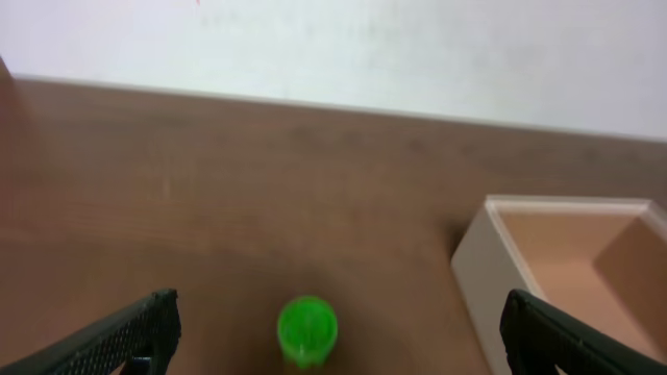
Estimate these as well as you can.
What move, in centimeters along the camera axes (x right, y down, z forward), would bring the gripper's fingertips exactly to the green round toy?
=> -2.5, 8.3, 19.9
